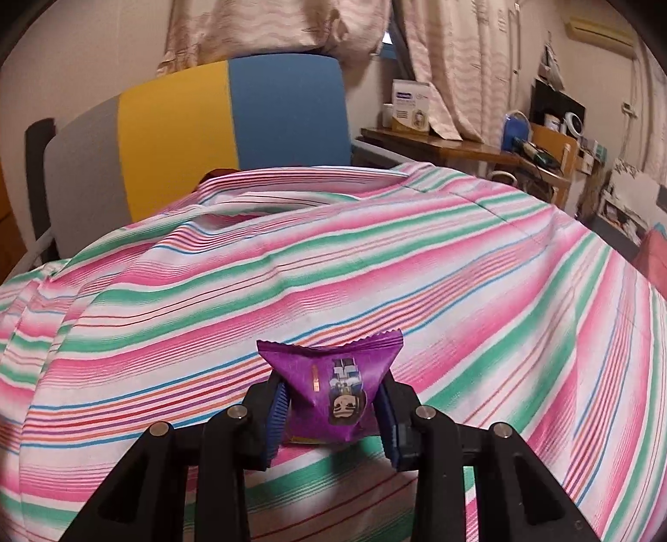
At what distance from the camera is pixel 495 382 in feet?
0.42

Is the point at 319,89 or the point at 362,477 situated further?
the point at 319,89

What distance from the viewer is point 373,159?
0.73 meters

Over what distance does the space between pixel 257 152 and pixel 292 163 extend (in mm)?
115

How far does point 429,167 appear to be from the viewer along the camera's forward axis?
54.4cm

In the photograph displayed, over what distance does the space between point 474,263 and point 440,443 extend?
212mm

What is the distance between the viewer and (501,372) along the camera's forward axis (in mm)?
135

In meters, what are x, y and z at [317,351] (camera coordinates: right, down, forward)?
(-0.006, 0.030, 0.097)

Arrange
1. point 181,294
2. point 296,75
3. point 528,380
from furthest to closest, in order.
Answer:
point 296,75, point 181,294, point 528,380

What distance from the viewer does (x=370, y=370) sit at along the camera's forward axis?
0.298 ft

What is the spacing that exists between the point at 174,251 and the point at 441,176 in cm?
49.1

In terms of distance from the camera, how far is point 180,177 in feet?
2.15

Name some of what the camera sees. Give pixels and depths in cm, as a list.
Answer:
- purple snack packet [331,393]: 8.4 cm
- cluttered wooden desk [465,149]: 74.0 cm
- cloth [292,266]: 22.6 cm

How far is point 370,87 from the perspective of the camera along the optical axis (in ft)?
3.27

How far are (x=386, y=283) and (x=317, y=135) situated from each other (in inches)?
27.94

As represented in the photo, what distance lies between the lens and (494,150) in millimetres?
885

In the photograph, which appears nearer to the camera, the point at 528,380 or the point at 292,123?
the point at 528,380

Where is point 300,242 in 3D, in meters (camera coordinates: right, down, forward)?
(-0.032, -0.028, 0.257)
